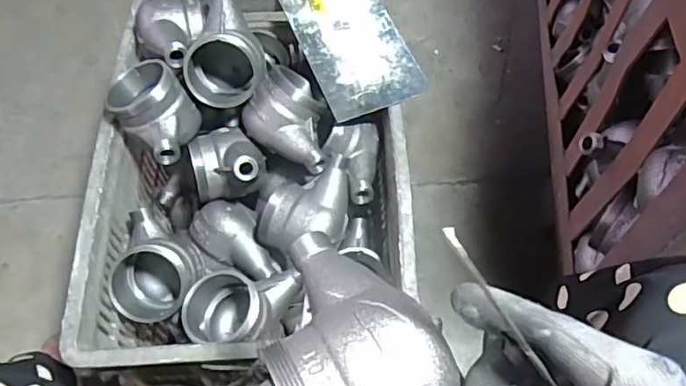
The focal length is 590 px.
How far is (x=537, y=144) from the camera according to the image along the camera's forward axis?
41.39 inches

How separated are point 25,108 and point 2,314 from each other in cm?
41.3

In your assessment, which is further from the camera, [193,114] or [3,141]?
[3,141]

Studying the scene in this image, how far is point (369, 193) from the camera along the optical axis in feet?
2.357

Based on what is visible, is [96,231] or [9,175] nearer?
[96,231]

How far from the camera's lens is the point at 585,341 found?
0.248 m

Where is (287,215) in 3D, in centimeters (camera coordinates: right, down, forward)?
(-6.4, 2.7, 70.7)

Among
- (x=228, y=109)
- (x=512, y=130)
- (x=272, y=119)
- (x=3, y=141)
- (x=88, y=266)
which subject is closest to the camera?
(x=88, y=266)

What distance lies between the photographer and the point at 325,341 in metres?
0.286

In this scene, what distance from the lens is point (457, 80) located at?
3.762 feet

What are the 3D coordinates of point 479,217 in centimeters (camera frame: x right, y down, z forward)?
(23.1, 4.2, 98.9)

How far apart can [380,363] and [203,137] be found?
1.796 ft

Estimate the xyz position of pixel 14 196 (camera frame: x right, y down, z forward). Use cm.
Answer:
(-59.1, 0.5, 111.9)

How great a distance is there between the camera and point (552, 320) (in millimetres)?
257

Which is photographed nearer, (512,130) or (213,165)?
(213,165)

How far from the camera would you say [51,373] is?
2.131 feet

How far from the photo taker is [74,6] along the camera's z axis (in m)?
1.347

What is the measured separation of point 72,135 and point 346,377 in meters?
1.008

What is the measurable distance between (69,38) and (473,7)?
86.9 centimetres

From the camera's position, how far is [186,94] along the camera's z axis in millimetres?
720

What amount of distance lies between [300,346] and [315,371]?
16 millimetres

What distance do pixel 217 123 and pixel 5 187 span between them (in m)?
0.587

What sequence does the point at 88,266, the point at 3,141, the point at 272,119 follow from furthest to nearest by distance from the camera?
the point at 3,141, the point at 272,119, the point at 88,266
